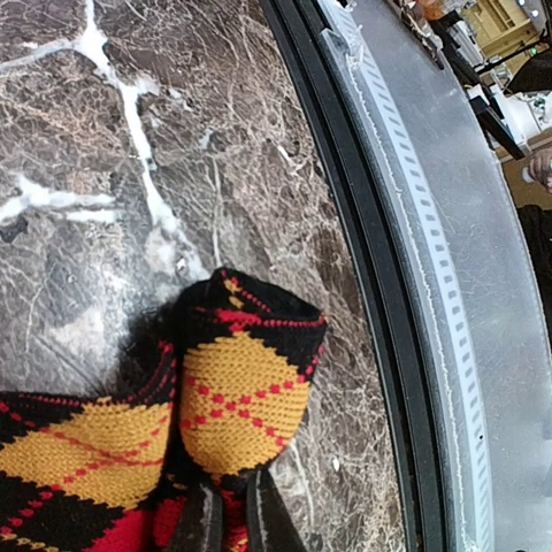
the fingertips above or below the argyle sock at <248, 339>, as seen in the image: below
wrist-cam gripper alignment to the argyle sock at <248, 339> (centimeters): right 0.3, up 3.9
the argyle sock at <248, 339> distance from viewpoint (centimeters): 8.7
